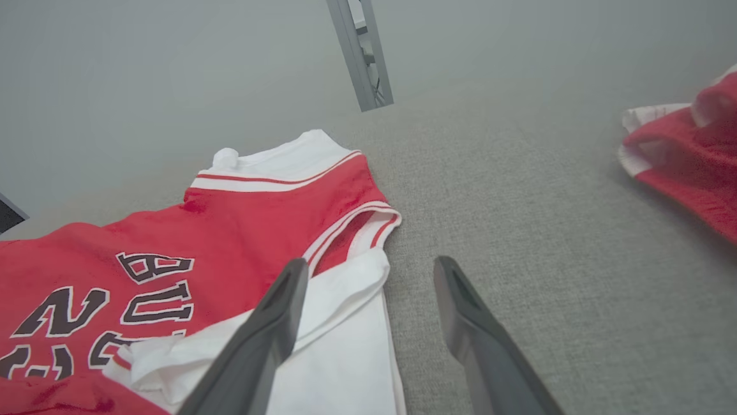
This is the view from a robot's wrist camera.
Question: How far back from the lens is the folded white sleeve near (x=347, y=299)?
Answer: 14.1 centimeters

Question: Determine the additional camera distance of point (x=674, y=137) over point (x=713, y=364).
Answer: 5.1 centimeters

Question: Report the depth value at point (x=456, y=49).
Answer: 62.1 centimeters

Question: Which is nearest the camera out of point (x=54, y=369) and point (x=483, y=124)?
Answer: point (x=54, y=369)

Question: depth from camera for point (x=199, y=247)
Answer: 22.6 centimeters

